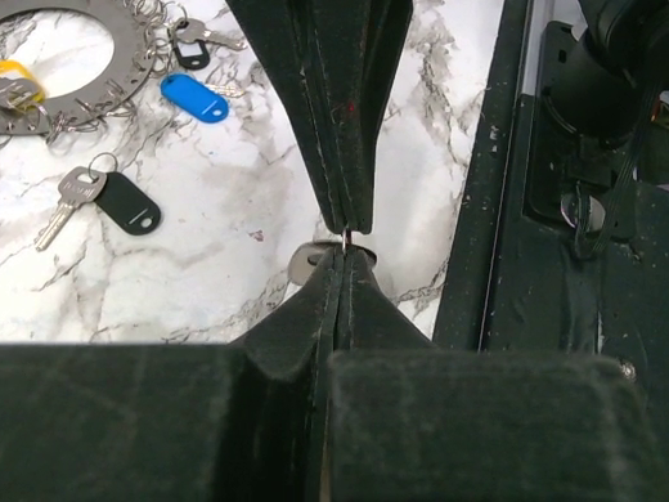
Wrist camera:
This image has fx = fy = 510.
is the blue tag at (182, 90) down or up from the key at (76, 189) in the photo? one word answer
Up
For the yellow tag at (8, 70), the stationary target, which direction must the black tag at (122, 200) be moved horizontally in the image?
Left
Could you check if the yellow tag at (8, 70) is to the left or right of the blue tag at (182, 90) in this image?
Left
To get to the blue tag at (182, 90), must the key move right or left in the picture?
Right
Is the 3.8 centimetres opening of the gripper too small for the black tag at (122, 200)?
No
